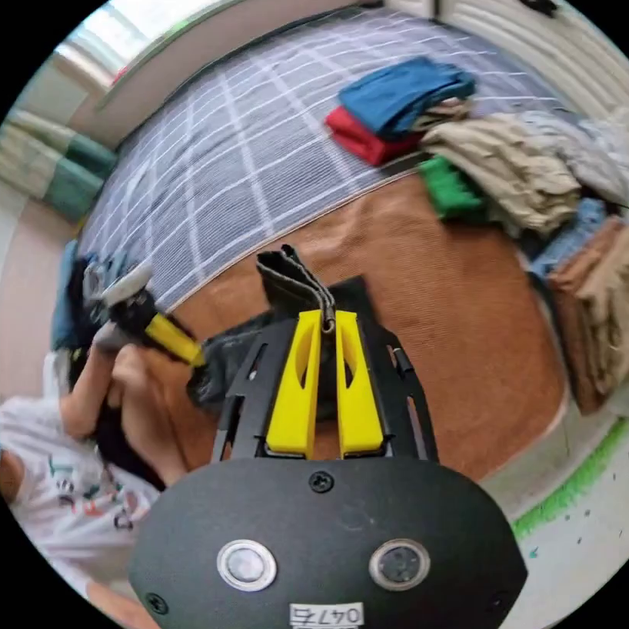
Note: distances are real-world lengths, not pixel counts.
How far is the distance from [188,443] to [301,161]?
2.541ft

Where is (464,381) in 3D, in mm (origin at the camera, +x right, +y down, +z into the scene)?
(275, 124, 327)

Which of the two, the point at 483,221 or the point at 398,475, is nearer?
the point at 398,475

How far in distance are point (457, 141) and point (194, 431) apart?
884mm

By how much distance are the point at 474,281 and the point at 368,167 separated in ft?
1.104

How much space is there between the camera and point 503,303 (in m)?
0.314

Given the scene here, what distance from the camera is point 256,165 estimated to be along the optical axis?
507 mm

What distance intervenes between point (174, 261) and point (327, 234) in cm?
43.7

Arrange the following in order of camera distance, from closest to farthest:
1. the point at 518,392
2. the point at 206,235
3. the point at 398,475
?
the point at 398,475
the point at 518,392
the point at 206,235

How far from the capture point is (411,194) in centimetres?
37.9

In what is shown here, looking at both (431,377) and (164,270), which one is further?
(164,270)

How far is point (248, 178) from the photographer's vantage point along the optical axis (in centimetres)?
50.7

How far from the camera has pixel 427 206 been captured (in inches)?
14.47

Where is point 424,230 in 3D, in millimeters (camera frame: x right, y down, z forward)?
(211, -167, 369)

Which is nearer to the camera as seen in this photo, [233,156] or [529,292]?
[529,292]

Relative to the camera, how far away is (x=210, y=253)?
19.89 inches

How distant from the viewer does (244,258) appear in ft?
1.562

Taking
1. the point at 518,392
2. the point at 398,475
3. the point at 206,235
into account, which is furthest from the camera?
the point at 206,235

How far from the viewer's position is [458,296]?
0.343 meters

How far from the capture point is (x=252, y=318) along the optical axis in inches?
17.02

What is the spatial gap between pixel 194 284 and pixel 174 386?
0.885ft

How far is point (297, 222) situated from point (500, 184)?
16.75 inches

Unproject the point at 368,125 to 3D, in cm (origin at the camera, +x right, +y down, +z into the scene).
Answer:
(10.5, -40.9, 35.3)
